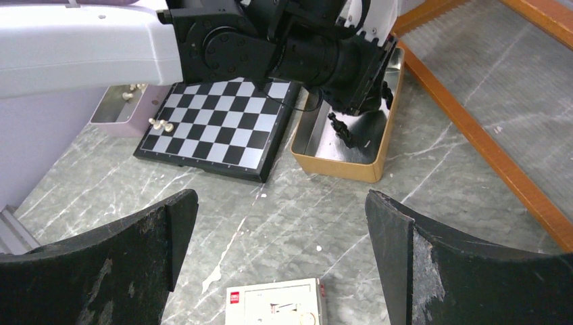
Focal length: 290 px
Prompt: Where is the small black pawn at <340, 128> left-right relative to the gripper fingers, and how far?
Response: 7.5 cm right

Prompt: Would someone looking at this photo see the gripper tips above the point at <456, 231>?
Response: yes

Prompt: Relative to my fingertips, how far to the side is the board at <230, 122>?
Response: 9.9 cm left

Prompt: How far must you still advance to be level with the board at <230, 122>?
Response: 28.6 cm

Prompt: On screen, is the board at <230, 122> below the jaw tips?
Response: no

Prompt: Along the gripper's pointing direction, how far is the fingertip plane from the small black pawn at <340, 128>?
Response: 22.3 cm

